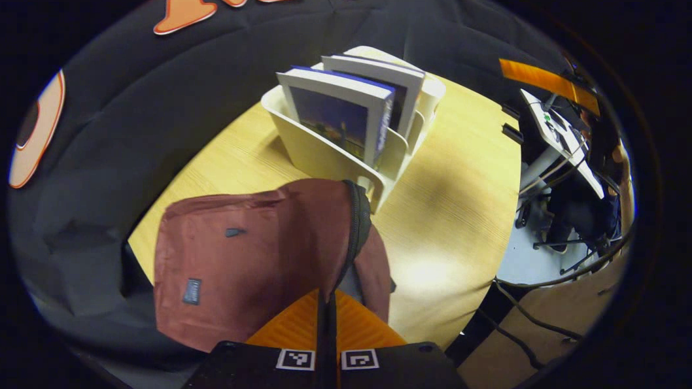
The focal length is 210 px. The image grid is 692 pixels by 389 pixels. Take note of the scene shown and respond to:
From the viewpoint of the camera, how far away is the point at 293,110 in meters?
0.31

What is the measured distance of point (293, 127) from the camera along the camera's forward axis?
0.955 feet

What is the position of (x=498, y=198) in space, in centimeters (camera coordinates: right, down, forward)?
(37.9, 0.1, 41.7)

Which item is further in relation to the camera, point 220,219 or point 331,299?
point 220,219

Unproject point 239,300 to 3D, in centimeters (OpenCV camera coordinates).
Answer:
(-14.9, 17.0, 23.3)

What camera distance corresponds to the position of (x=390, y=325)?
0.29m

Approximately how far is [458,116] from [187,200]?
737 mm

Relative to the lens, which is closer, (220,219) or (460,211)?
(220,219)

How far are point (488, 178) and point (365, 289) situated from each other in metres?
0.42

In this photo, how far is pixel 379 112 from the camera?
22.0 centimetres

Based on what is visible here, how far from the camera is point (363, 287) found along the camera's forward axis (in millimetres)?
292

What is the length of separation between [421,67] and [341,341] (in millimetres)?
1420

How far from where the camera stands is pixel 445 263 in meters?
0.34

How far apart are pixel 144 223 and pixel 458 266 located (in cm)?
74.6

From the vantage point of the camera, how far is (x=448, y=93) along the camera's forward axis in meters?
0.61

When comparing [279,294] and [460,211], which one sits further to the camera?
[460,211]

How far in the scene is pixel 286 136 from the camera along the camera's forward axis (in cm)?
34.3

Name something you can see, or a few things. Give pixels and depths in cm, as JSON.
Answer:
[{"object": "white bookshelf", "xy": [327, 157], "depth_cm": 31.8}, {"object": "wooden table", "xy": [458, 206], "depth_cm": 40.2}, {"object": "red-brown schoolbag", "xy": [242, 259], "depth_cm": 27.6}]
